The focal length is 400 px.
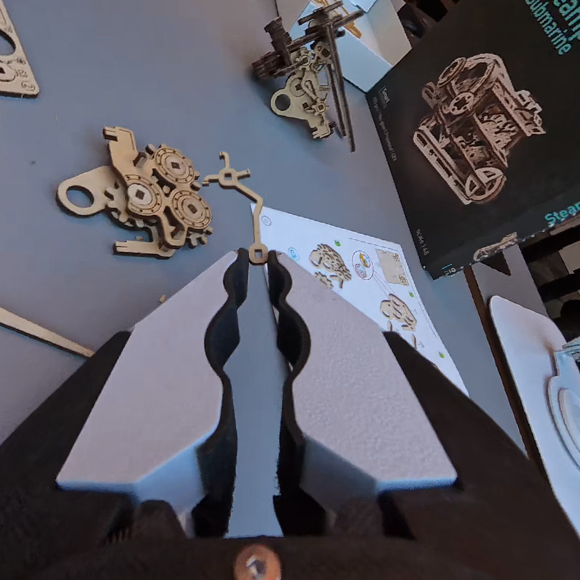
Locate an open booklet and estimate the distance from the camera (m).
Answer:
(360, 276), 0.258 m

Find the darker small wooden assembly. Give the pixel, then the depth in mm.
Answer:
[308,73], 256 mm

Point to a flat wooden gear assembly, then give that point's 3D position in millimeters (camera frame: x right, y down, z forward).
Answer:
(147, 197), at (-58, -37, 158)

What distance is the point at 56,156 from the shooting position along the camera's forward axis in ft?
0.500

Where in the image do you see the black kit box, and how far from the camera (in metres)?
(538, 99), 0.271 metres

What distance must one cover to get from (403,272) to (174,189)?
7.26 inches

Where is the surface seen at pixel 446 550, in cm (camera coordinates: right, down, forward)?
(2.1, 3.6, 5.7)

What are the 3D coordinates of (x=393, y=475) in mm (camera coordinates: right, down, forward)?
(16, 30, 66)

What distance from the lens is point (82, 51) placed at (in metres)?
0.183

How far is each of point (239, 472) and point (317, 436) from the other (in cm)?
9.2

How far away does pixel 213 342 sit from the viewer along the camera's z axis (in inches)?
3.68

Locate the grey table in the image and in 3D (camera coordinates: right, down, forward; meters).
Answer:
(105,15), at (-0.097, -0.142, 0.203)

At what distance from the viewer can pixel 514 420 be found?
1.028 feet

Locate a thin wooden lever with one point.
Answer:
(255, 210)

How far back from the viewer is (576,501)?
31.6 centimetres

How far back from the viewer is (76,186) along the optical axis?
0.490 feet

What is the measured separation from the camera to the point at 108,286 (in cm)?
14.5

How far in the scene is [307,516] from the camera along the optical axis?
0.160 meters
